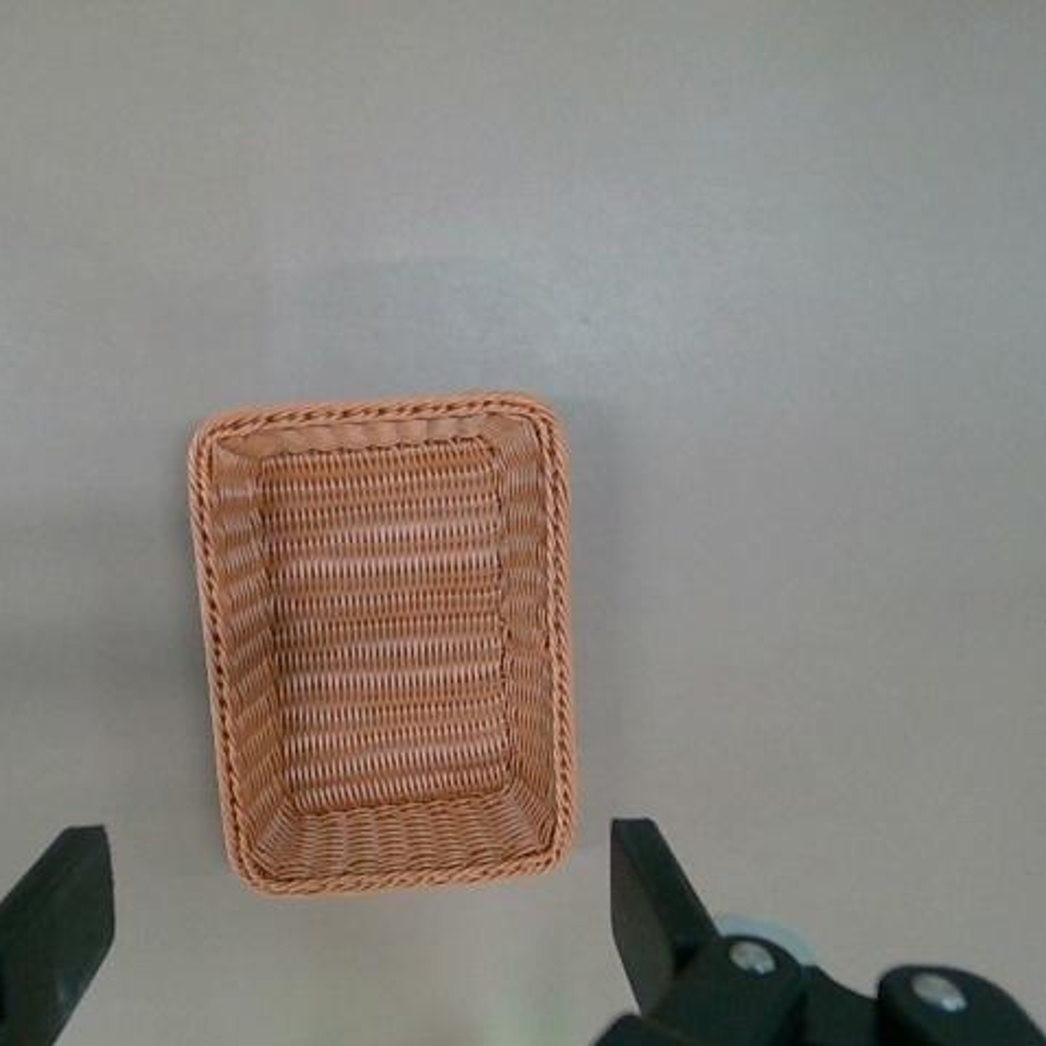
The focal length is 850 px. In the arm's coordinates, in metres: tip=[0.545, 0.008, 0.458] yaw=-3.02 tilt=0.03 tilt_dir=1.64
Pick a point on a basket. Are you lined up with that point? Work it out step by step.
Basket: at (222, 637)
Where the gripper would land: (398, 520)
Offset right in the image ≈ -0.118 m
Offset up in the image ≈ -0.069 m
Image right, in the arm's axes = (cos(yaw), sin(yaw)) = (cos(-3.02), sin(-3.02)) = (-0.993, -0.121)
Image up, in the arm's axes = (-sin(yaw), cos(yaw)) = (0.121, -0.993)
Move = offset right × image right + offset up × image up = -0.118 × (-0.993, -0.121) + (-0.069) × (0.121, -0.993) = (0.109, 0.083) m
Goal = tip + move = (0.545, 0.008) + (0.109, 0.083) = (0.654, 0.091) m
Distance to move = √(0.109² + 0.083²) = 0.137 m
Lined up (within 0.02 m)? 0.137 ≥ 0.02, so no
